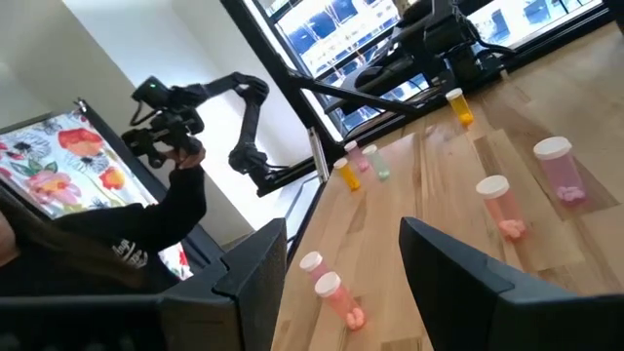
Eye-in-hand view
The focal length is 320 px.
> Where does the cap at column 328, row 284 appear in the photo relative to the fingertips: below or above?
The cap at column 328, row 284 appears below the fingertips in the photo.
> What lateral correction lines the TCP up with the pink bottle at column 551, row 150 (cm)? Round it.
Just about 20 centimeters to the right.
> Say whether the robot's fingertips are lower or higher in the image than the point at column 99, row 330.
In the image, the robot's fingertips appear higher than the point at column 99, row 330.
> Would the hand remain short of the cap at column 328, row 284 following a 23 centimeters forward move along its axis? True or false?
False
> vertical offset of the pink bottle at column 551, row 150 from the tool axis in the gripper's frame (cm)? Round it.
The gripper should go 2 centimeters down.
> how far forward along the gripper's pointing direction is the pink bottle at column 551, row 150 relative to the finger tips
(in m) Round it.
0.17 meters in the pointing direction.
